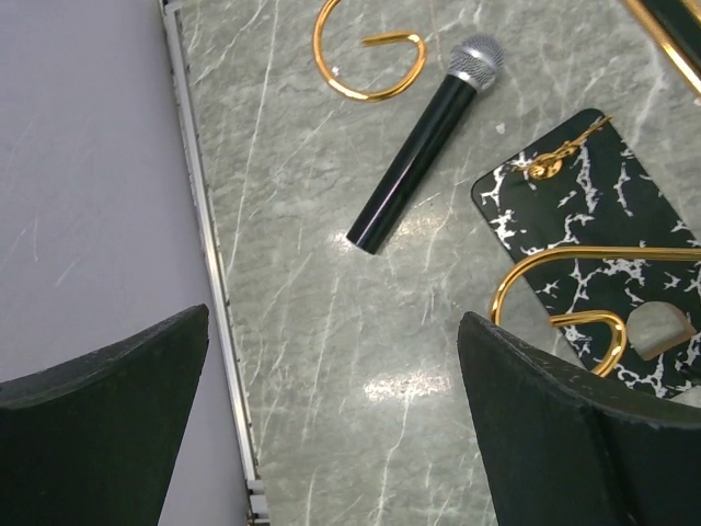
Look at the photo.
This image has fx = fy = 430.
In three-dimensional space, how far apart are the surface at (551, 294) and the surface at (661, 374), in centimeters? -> Straight line: 12.1 cm.
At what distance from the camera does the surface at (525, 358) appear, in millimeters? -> It's about 97 mm away.
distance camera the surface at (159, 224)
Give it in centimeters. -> Around 46.6 cm.
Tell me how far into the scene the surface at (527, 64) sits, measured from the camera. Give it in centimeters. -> The camera is 42.1 cm from the surface at (527, 64).
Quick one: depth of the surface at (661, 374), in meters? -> Roughly 0.390 m from the viewpoint.
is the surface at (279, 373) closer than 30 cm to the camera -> no
